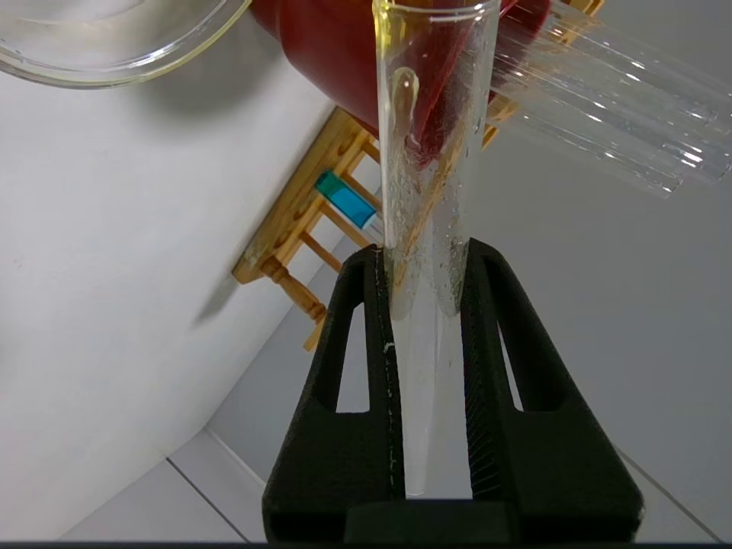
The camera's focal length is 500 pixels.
In terms of depth, which comes first from the camera: the spot at (730, 427) or the spot at (585, 435)? Answer: spot at (585, 435)
In terms of depth, which comes first from the camera: the spot at (83, 275) or the spot at (304, 218)? Answer: spot at (83, 275)
In terms of depth, which comes first from the camera: the spot at (669, 288) or the spot at (318, 280)? Answer: spot at (669, 288)
Depth estimate for the spot at (661, 25), please. (in millimetres) Answer: 423
